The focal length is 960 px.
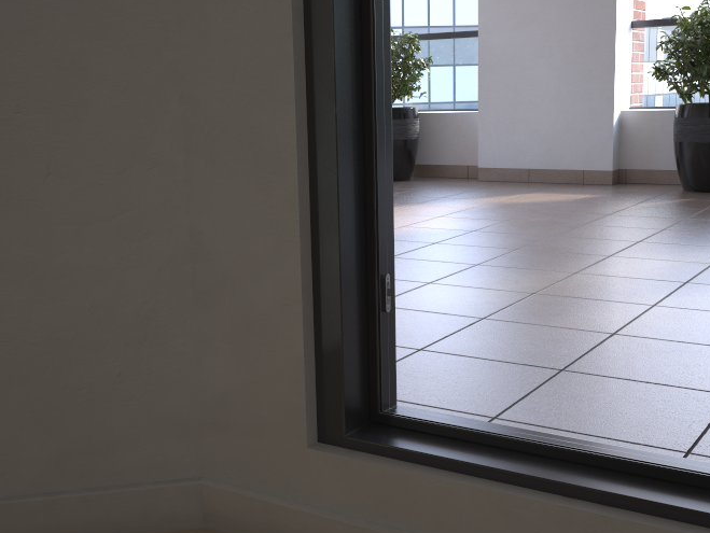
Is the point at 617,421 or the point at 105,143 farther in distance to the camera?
the point at 617,421

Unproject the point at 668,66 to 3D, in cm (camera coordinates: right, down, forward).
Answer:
(200, -128, 615)

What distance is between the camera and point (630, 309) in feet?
9.81

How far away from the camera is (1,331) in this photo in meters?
1.65

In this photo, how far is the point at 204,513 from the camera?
1.77m

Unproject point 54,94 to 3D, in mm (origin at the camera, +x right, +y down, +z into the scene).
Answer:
(-505, -290, 1598)

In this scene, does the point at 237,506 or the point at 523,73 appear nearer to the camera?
the point at 237,506

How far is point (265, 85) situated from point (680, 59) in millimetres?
4906

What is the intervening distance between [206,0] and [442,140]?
19.3ft

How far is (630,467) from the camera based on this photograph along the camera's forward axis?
4.71 feet

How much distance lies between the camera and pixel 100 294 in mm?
1672

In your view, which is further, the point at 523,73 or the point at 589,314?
the point at 523,73

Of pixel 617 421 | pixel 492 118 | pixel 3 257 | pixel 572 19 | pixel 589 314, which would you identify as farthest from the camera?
pixel 492 118

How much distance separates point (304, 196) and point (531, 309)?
5.29 feet

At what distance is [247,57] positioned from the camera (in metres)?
1.56

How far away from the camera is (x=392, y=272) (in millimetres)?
1692

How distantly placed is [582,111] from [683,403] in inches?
187

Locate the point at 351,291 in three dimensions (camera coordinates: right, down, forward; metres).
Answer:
(-0.01, 0.04, 1.60)

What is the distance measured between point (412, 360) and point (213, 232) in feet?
3.19

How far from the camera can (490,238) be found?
443 cm

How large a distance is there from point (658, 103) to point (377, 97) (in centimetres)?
550

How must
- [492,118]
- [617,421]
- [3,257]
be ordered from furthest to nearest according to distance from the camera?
[492,118] → [617,421] → [3,257]

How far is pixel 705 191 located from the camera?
599 centimetres
